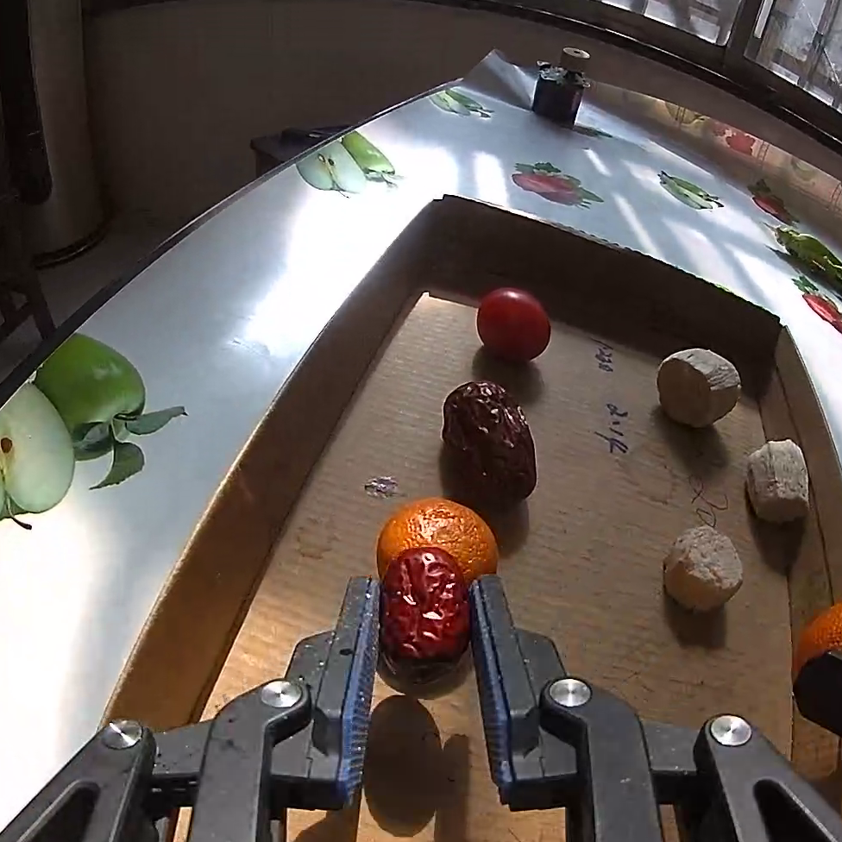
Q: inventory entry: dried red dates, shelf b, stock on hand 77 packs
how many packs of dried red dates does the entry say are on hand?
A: the entry says there are 77 packs on hand.
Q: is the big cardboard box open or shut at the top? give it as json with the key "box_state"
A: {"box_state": "open"}
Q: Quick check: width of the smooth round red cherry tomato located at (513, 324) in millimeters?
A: 31 mm
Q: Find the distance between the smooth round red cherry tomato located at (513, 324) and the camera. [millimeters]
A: 210 mm
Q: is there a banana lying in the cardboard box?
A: no, there's no banana in the box.
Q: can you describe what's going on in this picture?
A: a gripper is holding a wrinkly red date over a shallow cardboard box. the box also has a tomato, a darker wrinkled date, some orange citrus fruit and a few pale, chunky pieces in it. it's sitting on a shiny table covering printed with fruit and veg, with a window in the background.
